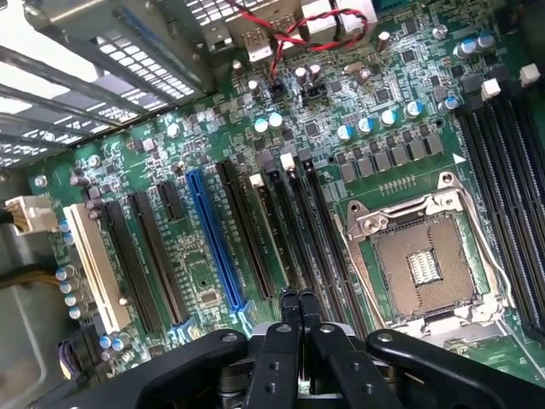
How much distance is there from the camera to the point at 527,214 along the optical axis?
0.192m

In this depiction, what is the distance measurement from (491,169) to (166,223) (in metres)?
0.202

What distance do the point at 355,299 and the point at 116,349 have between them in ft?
0.525

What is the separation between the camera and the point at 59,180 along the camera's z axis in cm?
22.5

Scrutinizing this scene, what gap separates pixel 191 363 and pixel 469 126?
0.190 metres

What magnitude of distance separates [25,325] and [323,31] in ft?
0.798

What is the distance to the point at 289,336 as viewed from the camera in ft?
0.345

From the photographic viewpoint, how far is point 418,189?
7.86 inches

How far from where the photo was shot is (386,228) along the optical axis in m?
0.201

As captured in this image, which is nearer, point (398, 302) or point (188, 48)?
point (188, 48)

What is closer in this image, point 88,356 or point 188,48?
point 188,48

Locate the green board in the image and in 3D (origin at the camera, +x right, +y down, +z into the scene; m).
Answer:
[214,256], at (-0.035, 0.030, 0.206)

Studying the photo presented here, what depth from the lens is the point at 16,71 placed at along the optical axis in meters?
0.124

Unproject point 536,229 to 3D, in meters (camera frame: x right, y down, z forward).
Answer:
(0.152, 0.012, 0.190)

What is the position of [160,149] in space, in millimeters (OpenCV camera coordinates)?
(-72, -38, 217)

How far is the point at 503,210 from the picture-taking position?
0.638 feet

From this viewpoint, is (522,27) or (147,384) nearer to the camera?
(147,384)

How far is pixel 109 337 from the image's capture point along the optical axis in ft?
0.728
